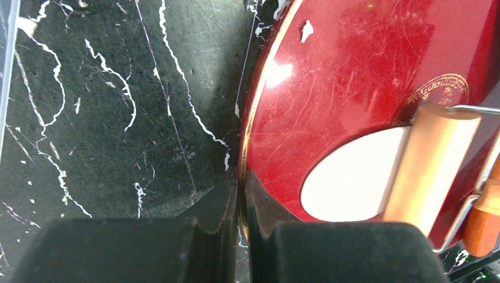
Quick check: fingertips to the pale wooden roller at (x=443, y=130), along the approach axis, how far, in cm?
2.1
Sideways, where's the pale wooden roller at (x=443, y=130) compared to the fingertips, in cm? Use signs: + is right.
+12.1
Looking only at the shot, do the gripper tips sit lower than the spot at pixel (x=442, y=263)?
no
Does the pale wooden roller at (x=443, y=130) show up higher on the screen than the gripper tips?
yes
